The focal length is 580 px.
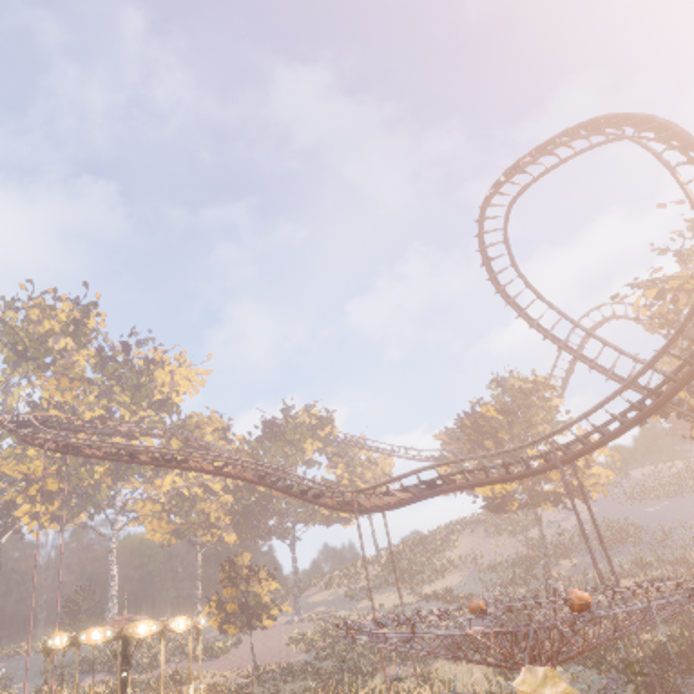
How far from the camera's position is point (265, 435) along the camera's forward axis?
62280mm

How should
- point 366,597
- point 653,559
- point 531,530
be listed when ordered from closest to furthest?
point 653,559, point 366,597, point 531,530

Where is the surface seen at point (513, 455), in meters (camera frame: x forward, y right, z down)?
(52.10, 13.21, 8.46)

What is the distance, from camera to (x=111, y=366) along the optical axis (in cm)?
6487

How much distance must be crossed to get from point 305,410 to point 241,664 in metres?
27.5

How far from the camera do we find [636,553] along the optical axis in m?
52.6

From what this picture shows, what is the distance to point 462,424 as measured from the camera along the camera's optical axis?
50.3 m

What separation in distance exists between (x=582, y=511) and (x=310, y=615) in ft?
107

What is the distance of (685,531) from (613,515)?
13.3 metres

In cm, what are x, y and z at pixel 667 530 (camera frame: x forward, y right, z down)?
(5327, 2510, 1403)

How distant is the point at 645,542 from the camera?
52827 mm

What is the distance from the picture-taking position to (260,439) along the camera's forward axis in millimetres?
63122

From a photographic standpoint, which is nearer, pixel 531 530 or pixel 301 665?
pixel 301 665

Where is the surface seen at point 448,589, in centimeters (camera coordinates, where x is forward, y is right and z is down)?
(5788, 846, 2128)

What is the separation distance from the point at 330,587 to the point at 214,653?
2172 cm

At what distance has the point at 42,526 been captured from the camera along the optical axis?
2476 inches

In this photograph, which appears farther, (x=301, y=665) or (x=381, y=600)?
(x=381, y=600)

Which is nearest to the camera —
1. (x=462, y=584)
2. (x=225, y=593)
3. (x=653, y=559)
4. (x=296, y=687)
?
(x=296, y=687)

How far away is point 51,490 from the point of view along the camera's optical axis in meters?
60.2

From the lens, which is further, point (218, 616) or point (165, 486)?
point (165, 486)

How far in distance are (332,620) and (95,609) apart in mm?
25647

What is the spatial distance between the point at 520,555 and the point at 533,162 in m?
40.6

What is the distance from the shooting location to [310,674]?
39.0 m
